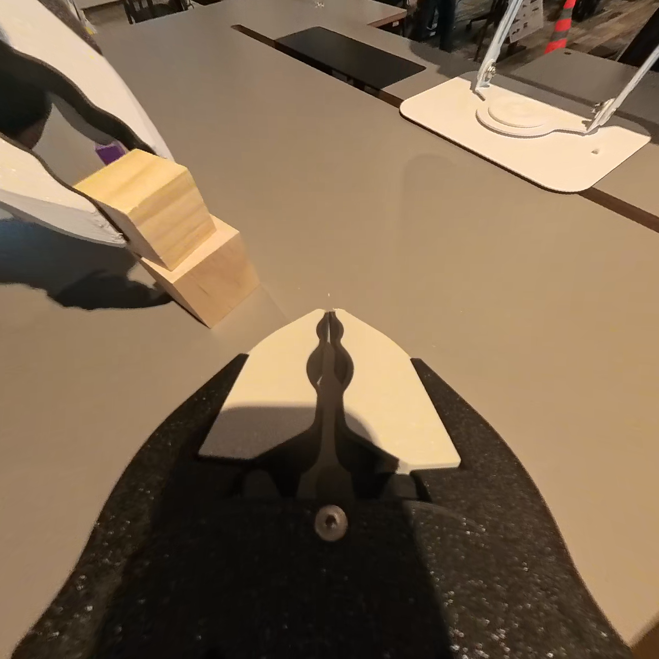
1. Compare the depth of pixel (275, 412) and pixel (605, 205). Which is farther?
Pixel (605, 205).
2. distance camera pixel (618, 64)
~136.5 cm.
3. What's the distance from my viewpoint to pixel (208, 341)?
~19.0 cm.
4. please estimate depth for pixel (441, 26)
~329.0 cm.
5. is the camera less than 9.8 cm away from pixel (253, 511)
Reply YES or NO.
YES.
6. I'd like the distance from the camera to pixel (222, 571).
~4.3 cm.
